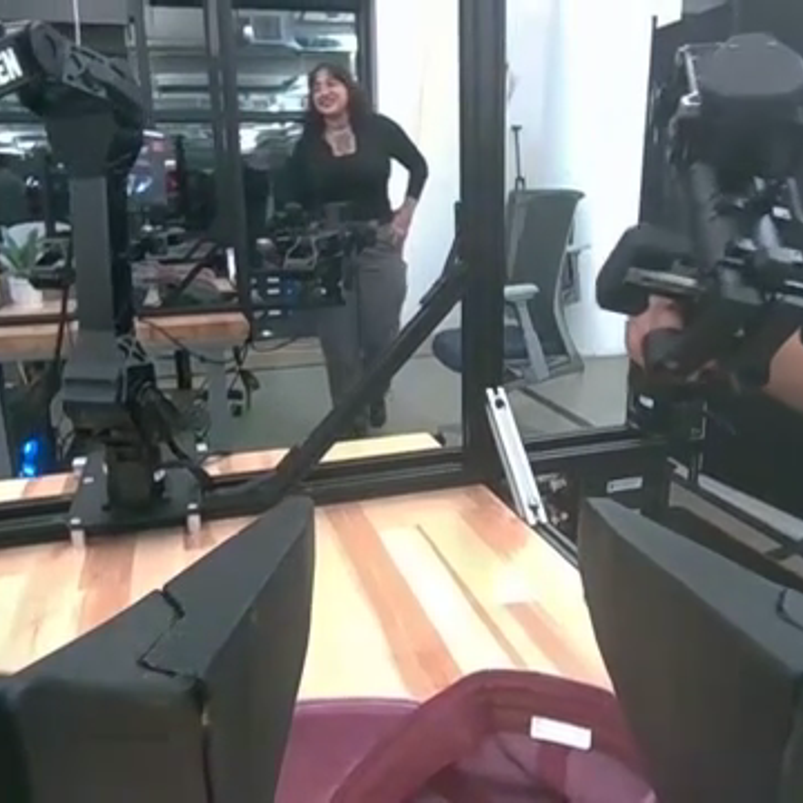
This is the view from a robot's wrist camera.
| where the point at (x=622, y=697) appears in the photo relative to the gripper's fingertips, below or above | below |
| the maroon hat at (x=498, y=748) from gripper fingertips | 12.3 in |
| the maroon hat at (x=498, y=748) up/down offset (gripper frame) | down by 9.4 in |
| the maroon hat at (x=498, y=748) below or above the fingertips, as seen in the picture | below |
